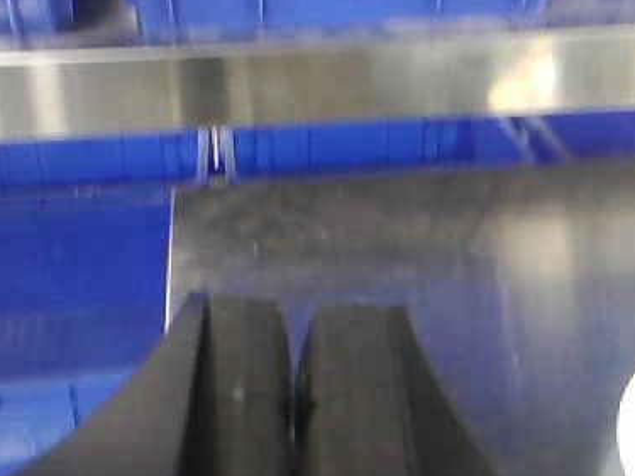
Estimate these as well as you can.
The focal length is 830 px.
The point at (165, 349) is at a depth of 103 mm.
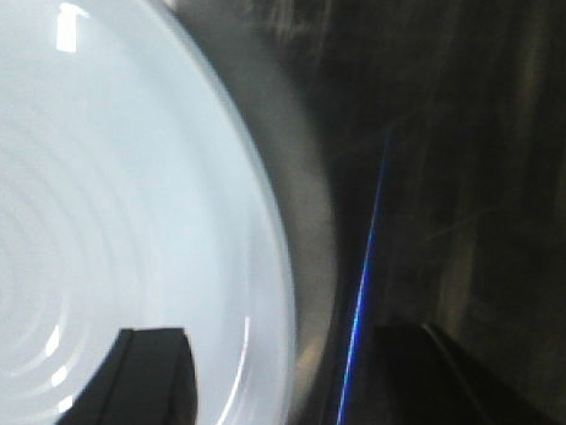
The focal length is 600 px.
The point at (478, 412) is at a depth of 82 mm.
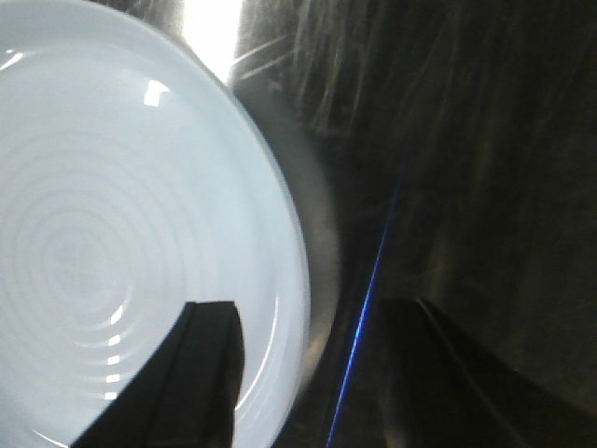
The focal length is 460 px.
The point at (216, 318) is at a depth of 97 mm.
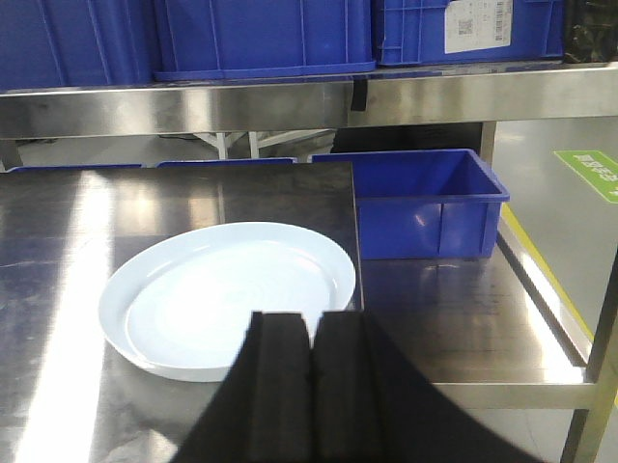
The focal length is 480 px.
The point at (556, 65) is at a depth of 603 mm.
